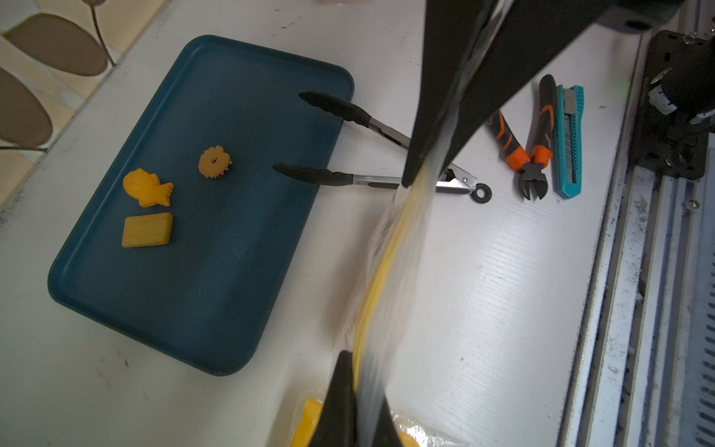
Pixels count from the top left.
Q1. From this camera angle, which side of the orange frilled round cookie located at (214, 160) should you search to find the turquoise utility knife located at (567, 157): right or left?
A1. Right

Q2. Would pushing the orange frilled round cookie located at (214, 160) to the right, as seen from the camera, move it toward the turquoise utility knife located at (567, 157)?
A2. Yes

